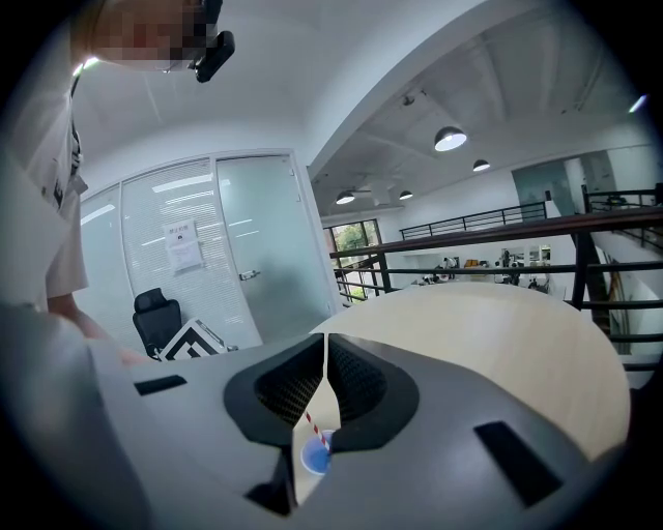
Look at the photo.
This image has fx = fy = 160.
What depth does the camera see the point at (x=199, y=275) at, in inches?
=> Its depth is about 50.0 in.
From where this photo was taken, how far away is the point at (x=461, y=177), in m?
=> About 4.271 m.
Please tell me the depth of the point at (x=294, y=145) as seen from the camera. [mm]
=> It's about 1766 mm away.
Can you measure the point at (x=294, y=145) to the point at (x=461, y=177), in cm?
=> About 595.4 cm apart.
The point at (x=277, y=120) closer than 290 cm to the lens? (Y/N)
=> Y
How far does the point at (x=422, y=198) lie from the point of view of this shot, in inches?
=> The camera is 241.0 in from the point at (x=422, y=198).
